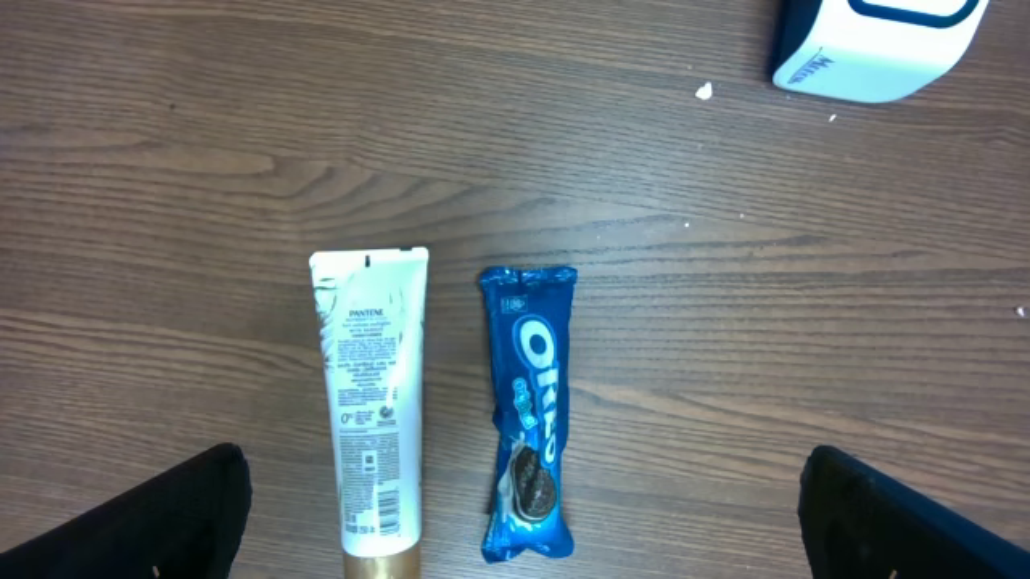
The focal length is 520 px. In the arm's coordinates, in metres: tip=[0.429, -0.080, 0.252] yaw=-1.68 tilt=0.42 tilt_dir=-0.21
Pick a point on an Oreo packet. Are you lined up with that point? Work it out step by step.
Oreo packet: pixel (527, 296)
Spot straight below the gripper: (499, 333)
Offset right in the image ≈ 0.018 m
Offset up in the image ≈ 0.023 m
Image right, in the arm's axes = (cos(yaw), sin(yaw)) = (cos(-1.68), sin(-1.68)) = (-0.109, -0.994)
Image up, in the arm's axes = (-sin(yaw), cos(yaw)) = (0.994, -0.109)
Move = offset right * image right + offset up * image up = 0.018 * (-0.109, -0.994) + 0.023 * (0.994, -0.109) = (0.021, -0.020) m
New position = tip + move = (0.429, -0.080) + (0.021, -0.020) = (0.450, -0.100) m
Length of the move = sqrt(0.021^2 + (-0.020)^2) = 0.029 m
Lined up (within 0.02 m)? 0.029 >= 0.02, so no
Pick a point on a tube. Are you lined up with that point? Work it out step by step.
Tube: pixel (370, 282)
Spot straight below the gripper: (499, 333)
Offset right in the image ≈ -0.083 m
Offset up in the image ≈ 0.030 m
Image right, in the arm's axes = (cos(yaw), sin(yaw)) = (cos(-1.68), sin(-1.68)) = (-0.109, -0.994)
Image up, in the arm's axes = (-sin(yaw), cos(yaw)) = (0.994, -0.109)
Move = offset right * image right + offset up * image up = -0.083 * (-0.109, -0.994) + 0.030 * (0.994, -0.109) = (0.039, 0.079) m
New position = tip + move = (0.429, -0.080) + (0.039, 0.079) = (0.468, -0.001) m
Length of the move = sqrt(0.039^2 + 0.079^2) = 0.088 m
Lined up (within 0.02 m)? 0.088 >= 0.02, so no
